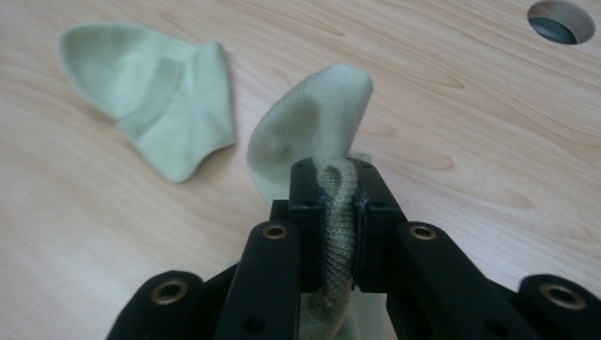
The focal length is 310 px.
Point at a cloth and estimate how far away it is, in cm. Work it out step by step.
Location: (150, 78)
Edges: (117, 120), (194, 43)
Span in pixels = sqrt((194 - 117)^2 + (120 - 43)^2) = 109 px
Actual span ≈ 8.3 cm
Distance = focal length * actual span / span in pixels = 310 * 8.3 / 109 = 23.6 cm
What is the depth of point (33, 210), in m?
0.191
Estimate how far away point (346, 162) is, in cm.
9.3
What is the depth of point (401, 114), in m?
0.213
